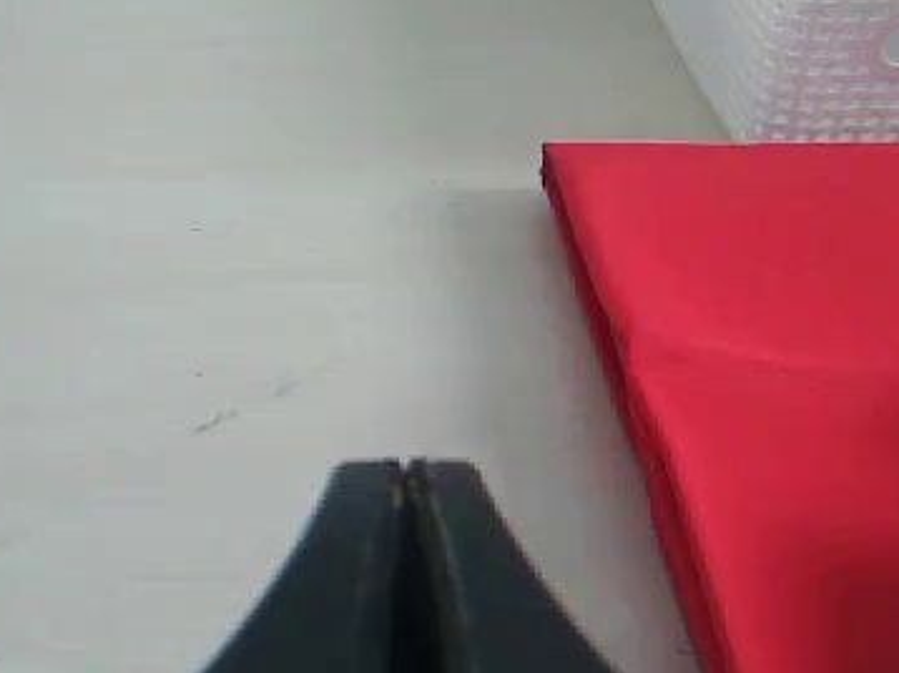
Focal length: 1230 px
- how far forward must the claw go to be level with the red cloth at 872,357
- 24.8cm
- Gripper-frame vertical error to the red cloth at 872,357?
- 10.5cm down
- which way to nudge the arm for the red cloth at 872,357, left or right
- right
